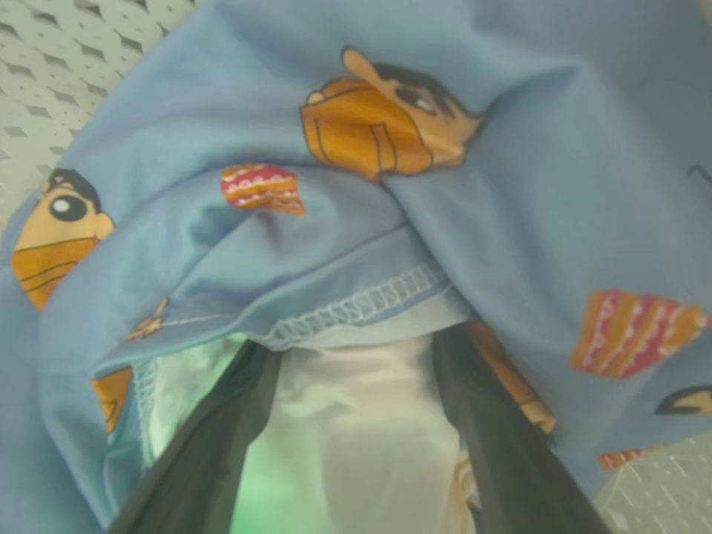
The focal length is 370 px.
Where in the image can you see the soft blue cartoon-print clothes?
(412, 223)

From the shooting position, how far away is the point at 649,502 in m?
0.162

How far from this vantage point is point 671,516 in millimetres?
161

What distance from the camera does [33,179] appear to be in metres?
0.130

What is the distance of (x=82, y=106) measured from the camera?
10.8 cm
